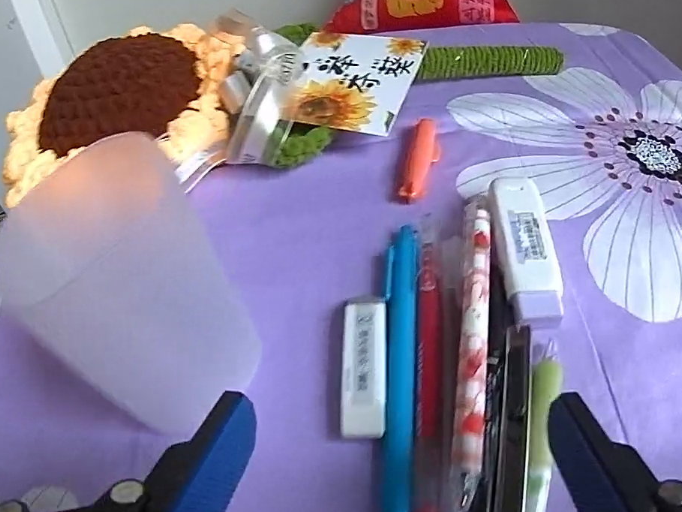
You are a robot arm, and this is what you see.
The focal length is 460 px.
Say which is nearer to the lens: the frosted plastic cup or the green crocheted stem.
frosted plastic cup
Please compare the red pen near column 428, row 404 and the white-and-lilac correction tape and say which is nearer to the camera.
red pen
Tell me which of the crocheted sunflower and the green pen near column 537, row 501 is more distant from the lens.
crocheted sunflower
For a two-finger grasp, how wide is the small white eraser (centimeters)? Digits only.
1.8
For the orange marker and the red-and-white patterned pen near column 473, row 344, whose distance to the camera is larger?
orange marker
